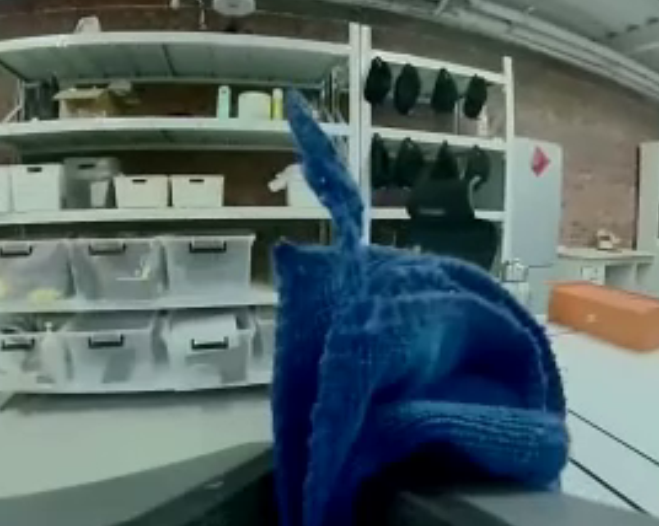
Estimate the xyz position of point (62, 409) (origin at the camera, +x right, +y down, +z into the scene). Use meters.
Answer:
(-1.420, 0.782, 1.671)

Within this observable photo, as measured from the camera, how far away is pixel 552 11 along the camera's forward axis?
2.753m

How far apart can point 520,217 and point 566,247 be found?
125.7cm

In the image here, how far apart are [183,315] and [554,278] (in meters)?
2.430

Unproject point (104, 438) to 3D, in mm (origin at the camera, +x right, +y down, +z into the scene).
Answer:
(-1044, 819, 1491)

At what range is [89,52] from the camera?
5.135 ft

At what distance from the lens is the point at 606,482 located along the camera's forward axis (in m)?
0.267

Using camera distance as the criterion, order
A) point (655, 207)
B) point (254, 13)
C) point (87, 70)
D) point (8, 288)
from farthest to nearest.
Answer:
point (655, 207)
point (254, 13)
point (87, 70)
point (8, 288)

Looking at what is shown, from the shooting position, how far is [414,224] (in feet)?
4.720

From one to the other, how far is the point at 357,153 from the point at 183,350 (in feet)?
4.209

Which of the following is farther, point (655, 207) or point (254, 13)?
point (655, 207)

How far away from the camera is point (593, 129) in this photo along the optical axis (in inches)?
125.26

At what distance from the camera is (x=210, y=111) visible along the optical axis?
2225 mm

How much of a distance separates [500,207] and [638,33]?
2.725 meters

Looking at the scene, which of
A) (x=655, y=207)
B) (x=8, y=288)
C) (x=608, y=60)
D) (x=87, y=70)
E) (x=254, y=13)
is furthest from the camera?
(x=655, y=207)

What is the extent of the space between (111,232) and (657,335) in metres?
2.391

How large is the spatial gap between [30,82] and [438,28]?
9.649 feet

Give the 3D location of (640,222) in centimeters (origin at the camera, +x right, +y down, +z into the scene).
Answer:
(344.1, -44.6, 342.6)

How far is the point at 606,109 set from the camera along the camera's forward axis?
3.219 meters

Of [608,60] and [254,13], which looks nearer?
[254,13]

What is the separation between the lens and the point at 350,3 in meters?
2.355

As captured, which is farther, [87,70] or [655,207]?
[655,207]

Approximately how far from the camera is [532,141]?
221.1 cm
